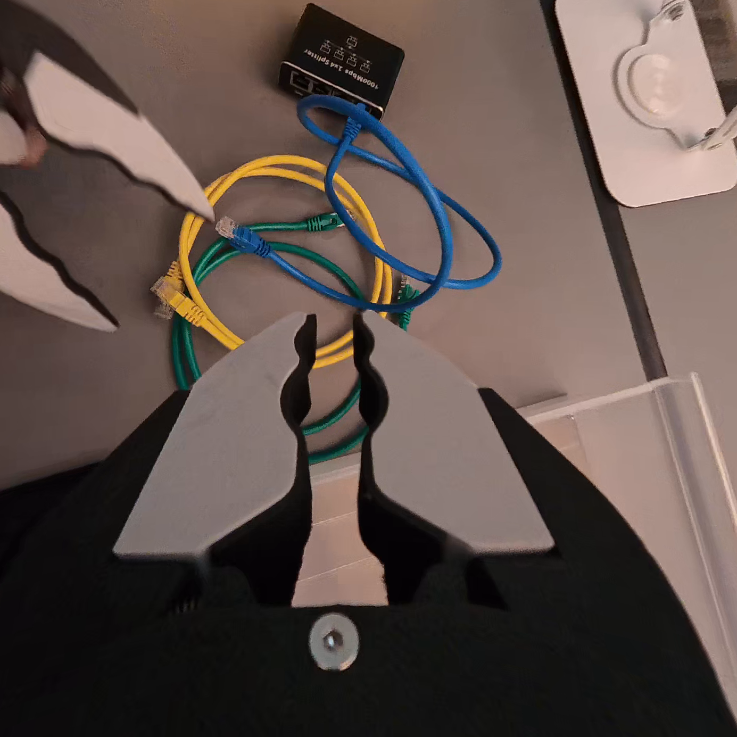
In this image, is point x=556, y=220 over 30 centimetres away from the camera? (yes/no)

Yes.

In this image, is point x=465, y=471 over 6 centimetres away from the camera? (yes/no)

Yes.

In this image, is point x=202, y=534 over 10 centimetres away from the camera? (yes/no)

No.

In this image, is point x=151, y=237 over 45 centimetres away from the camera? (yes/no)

No.

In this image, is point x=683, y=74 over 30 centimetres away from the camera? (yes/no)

Yes.

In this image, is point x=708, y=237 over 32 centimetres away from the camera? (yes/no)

Yes.

